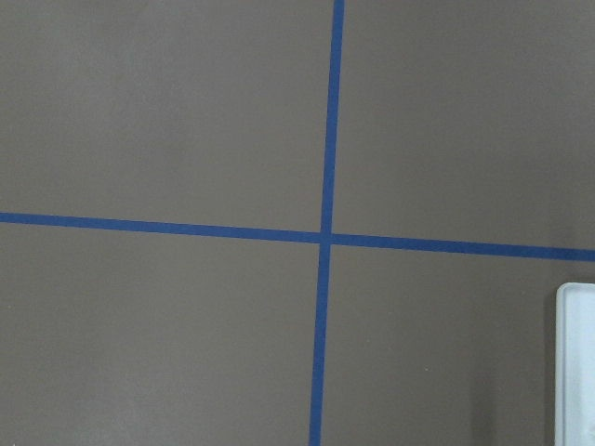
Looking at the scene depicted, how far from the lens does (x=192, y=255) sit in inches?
15.86

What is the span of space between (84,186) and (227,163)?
0.476ft

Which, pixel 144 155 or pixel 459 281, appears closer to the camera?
pixel 459 281

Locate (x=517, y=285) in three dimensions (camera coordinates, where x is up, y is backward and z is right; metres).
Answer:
(-0.051, -0.363, 0.184)

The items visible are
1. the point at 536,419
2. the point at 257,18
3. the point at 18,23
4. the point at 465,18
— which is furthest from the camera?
the point at 18,23

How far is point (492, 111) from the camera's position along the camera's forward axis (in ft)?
1.230

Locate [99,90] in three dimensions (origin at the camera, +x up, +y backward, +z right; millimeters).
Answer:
(133, -426, -195)

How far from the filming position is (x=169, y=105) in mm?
415

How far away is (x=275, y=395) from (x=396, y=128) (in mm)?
260

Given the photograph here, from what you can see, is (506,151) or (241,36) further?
(241,36)

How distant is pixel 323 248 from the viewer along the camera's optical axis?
0.387 metres

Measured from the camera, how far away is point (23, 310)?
16.61 inches

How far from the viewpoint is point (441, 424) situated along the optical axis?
36.4 cm

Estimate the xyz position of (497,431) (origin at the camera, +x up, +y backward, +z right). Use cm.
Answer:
(-17.1, -35.7, 16.6)

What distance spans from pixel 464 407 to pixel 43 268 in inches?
16.09

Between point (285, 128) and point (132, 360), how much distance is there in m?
0.259

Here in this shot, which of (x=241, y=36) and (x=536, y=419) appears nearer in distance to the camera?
(x=536, y=419)

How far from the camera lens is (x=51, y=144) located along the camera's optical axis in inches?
16.90

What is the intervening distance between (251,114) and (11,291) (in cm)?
29.3

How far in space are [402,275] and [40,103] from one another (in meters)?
0.392

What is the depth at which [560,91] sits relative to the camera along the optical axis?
36.9 cm

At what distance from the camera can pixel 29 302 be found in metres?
0.422

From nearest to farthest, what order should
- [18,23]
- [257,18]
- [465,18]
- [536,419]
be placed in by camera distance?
1. [536,419]
2. [465,18]
3. [257,18]
4. [18,23]
